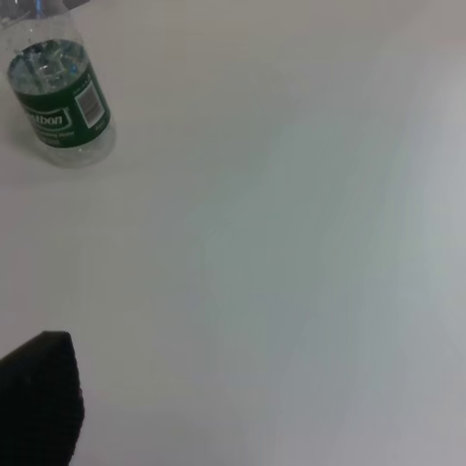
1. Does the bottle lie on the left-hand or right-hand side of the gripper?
Left
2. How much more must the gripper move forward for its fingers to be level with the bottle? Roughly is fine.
Around 31 cm
